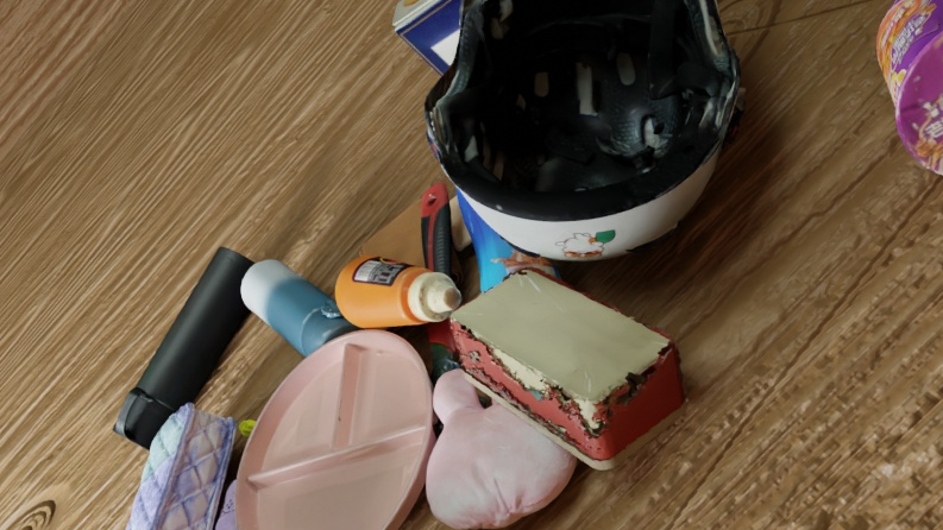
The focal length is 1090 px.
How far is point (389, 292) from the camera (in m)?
0.905
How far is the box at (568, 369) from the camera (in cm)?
75.9
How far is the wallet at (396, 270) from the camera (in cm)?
105.4
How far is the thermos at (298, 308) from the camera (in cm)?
110.9
